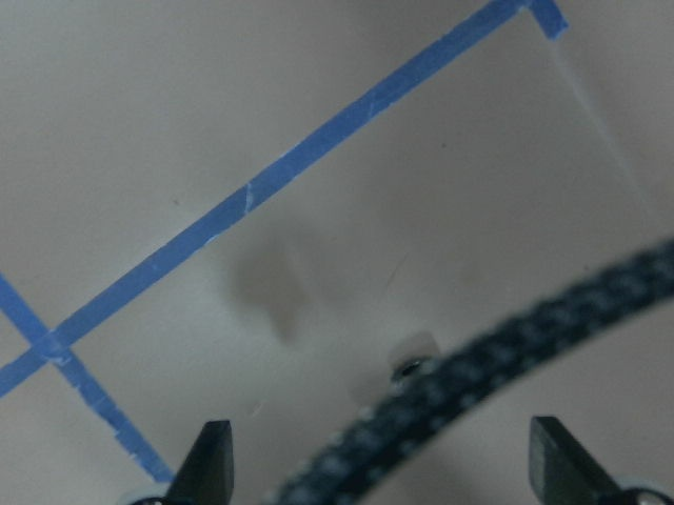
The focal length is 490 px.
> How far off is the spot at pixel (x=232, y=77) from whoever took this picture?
approx. 191 mm
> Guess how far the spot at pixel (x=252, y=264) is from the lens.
approx. 201 mm
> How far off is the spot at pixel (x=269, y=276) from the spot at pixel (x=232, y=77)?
approx. 80 mm
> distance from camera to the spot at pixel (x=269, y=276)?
approx. 202 mm
